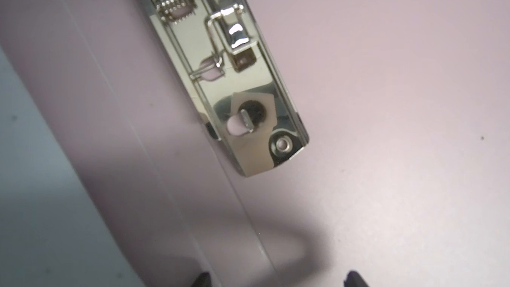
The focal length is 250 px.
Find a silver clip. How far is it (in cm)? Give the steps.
Pixel: (198, 9)
Edge pixels: (167, 51), (250, 10)
Size in pixels = √((250 - 167)² + (51 - 10)²) = 93 px
Actual size ≈ 3.1 cm
Distance = focal length · actual size / size in pixels = 250 · 3.1 / 93 = 8.3 cm
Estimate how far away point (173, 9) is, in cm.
8.2
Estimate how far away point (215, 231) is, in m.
0.097
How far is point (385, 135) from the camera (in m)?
0.108
